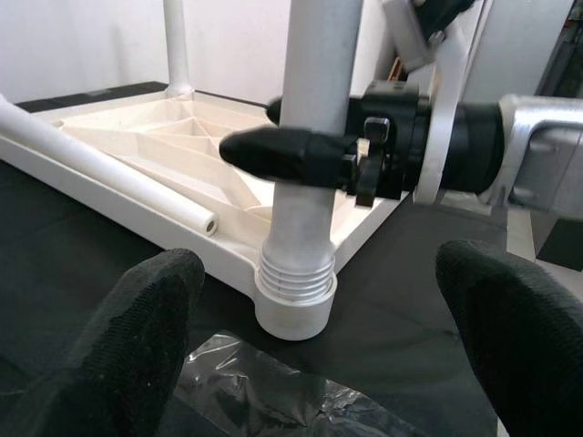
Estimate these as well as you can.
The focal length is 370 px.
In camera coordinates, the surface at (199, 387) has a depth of 0.23 m.
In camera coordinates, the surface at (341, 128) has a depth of 0.20 m.
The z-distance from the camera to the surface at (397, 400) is 0.23 m.
